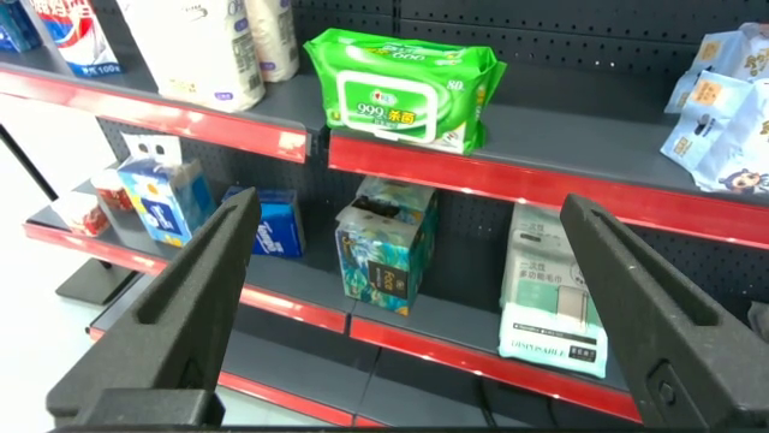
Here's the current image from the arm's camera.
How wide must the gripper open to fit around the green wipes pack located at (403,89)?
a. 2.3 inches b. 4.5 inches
b.
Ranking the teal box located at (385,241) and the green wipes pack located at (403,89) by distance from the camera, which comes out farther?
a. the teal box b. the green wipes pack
a.
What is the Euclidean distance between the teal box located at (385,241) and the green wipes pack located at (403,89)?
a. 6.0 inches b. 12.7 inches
b.
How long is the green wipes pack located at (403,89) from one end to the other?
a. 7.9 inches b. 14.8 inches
a.
